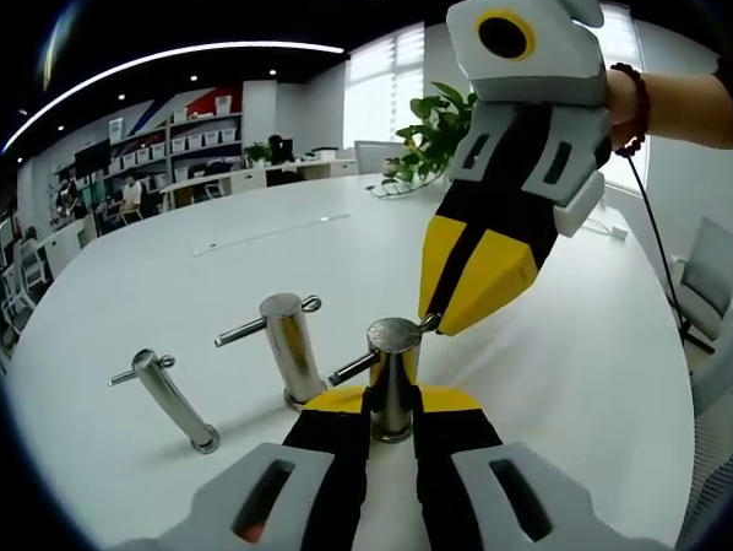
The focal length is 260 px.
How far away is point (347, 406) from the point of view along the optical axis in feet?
0.282

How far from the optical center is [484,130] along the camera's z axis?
0.369 feet

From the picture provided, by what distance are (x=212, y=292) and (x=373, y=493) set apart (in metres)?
0.238

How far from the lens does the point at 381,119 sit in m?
3.325

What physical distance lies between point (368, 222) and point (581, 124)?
1.280ft

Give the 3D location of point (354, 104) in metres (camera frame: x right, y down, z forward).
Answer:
(-0.248, -2.869, 3.712)

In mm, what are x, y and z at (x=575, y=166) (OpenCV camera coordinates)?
(82, -44, 71)

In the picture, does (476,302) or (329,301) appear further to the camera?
(329,301)

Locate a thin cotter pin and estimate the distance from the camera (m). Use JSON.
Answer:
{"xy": [351, 369], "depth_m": 0.084}

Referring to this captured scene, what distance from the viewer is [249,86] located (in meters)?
3.936

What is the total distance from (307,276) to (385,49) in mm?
4250

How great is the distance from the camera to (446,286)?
4.21 inches

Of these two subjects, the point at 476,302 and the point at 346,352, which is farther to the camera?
the point at 346,352

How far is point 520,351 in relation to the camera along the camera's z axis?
0.529 ft

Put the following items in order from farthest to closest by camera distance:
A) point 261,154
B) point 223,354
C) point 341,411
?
point 261,154 → point 223,354 → point 341,411

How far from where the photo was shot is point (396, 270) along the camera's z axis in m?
0.282

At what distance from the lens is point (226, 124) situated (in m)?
3.907

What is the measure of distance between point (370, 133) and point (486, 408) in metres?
4.148
